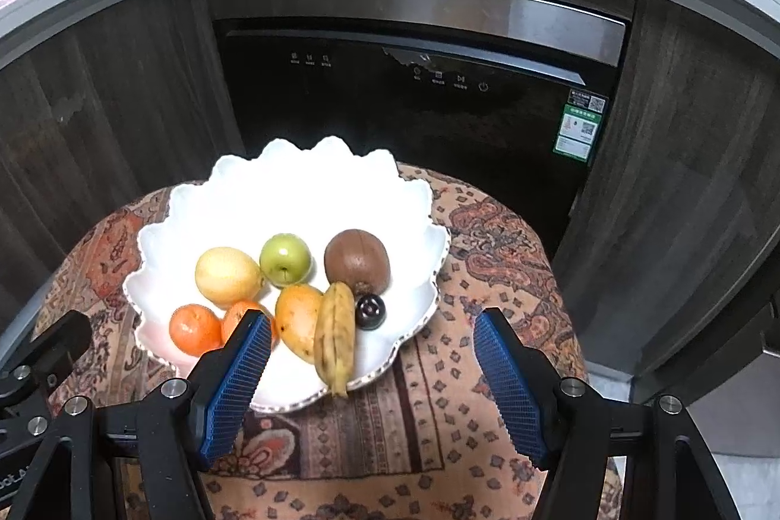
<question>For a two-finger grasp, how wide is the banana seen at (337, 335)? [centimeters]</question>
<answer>Maybe 2.7 cm.</answer>
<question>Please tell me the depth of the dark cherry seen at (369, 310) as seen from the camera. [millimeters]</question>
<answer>Somewhere near 286 mm.</answer>
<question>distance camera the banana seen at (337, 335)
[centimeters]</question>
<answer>About 22.9 cm.</answer>
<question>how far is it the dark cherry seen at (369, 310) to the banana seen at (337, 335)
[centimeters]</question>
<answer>6.1 cm or so.</answer>
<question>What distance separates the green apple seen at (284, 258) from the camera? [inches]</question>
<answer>It's 12.2 in away.</answer>
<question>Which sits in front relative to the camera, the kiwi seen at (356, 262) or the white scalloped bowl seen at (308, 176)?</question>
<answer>The kiwi, it seems.</answer>
